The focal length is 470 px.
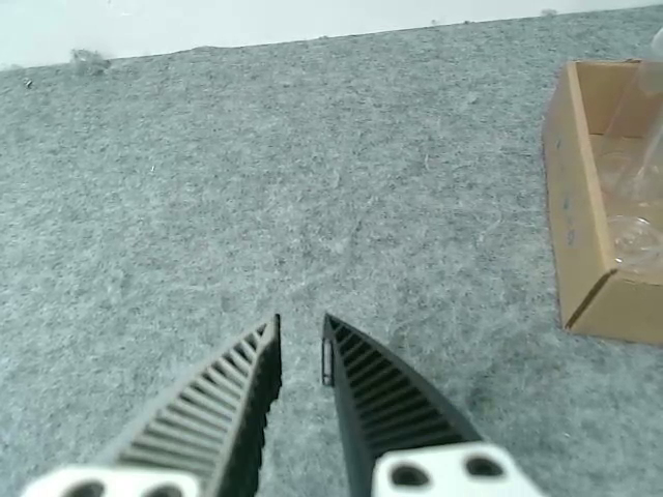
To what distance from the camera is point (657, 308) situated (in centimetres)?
19.7

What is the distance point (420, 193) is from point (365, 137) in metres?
0.071

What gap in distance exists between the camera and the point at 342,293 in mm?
261

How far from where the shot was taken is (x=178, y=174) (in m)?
0.339

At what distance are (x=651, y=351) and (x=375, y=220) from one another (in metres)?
0.159

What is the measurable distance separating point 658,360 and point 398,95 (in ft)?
0.855

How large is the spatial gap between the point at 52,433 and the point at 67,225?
0.147 meters

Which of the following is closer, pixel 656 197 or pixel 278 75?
pixel 656 197

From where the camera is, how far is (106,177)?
1.139 feet

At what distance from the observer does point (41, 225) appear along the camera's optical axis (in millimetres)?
322

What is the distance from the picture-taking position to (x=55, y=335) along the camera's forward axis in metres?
0.261

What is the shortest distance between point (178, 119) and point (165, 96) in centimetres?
3.8

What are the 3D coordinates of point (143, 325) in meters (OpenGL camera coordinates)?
(-0.105, -0.041, -0.263)

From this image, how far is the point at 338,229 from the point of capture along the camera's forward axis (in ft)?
0.965

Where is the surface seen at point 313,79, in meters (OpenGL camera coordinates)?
(-0.015, 0.151, -0.406)

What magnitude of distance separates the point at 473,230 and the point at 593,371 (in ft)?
0.334

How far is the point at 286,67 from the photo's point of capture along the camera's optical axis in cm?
41.9

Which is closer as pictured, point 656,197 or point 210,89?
point 656,197

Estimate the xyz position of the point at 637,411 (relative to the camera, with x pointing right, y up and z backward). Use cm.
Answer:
(13.5, -7.0, -20.5)

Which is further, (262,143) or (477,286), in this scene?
(262,143)

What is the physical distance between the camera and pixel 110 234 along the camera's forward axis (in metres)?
0.309
